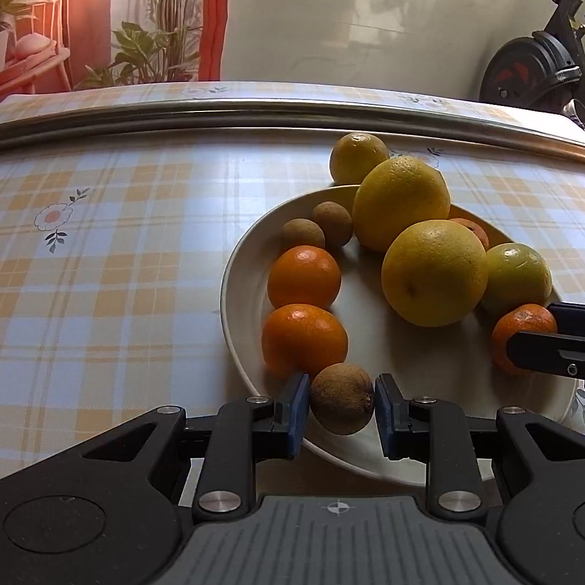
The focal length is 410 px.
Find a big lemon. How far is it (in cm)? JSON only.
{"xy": [433, 277], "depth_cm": 18.9}
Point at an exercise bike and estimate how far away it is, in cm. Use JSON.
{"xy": [541, 73], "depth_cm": 106.0}
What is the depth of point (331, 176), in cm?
30.2
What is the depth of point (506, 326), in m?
0.198
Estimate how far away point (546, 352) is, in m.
0.164
